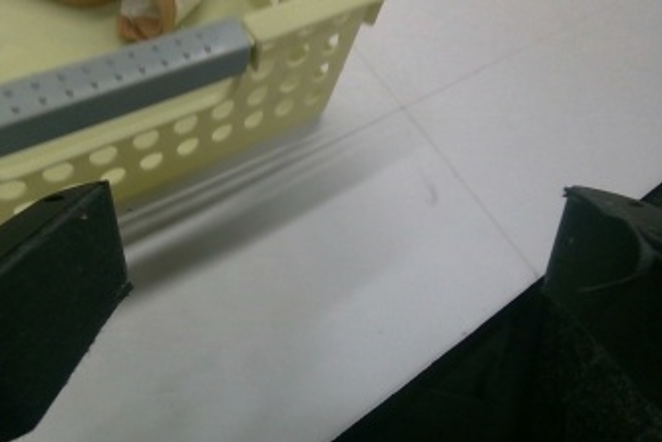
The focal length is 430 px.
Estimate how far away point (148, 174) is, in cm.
16.8
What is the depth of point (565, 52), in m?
0.264
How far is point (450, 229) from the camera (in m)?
0.203
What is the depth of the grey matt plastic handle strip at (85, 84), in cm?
9.6
